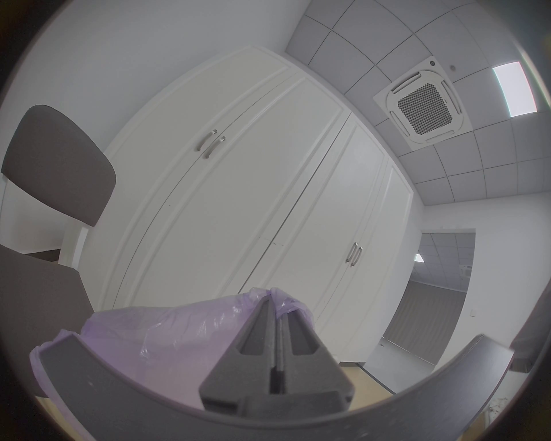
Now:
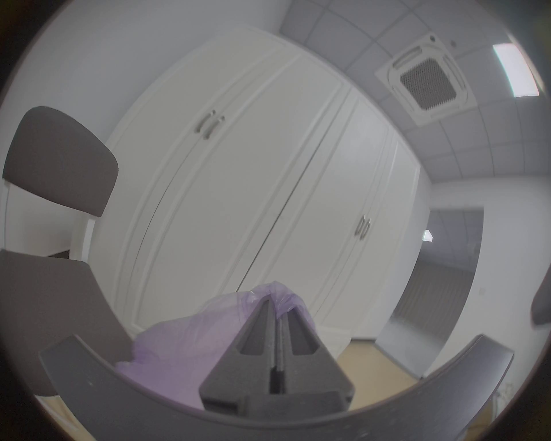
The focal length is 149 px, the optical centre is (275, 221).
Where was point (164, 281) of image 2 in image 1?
[153, 295]
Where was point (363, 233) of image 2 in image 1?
[355, 259]
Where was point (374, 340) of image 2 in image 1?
[363, 364]
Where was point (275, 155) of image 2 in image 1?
[272, 179]
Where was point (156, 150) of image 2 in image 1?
[155, 163]
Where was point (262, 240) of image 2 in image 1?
[254, 263]
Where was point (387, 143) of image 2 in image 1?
[382, 168]
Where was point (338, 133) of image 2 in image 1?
[335, 159]
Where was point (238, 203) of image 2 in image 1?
[233, 224]
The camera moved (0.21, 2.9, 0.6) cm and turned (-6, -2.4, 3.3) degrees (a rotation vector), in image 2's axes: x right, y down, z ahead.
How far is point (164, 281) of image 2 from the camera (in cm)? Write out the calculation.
In image 1: (153, 295)
Lens distortion: too large to triangulate
Depth by eye ≈ 45.1 cm
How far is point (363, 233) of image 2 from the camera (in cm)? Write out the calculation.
In image 1: (355, 259)
Lens distortion: too large to triangulate
Depth by eye ≈ 66.4 cm
